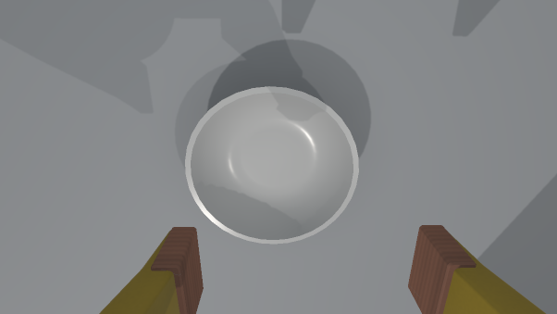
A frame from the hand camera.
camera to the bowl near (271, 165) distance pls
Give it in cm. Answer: 19.0 centimeters
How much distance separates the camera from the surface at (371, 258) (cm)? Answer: 22.3 centimeters
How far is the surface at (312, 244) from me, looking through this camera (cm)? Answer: 21.8 centimeters
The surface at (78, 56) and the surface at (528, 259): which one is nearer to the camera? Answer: the surface at (78, 56)
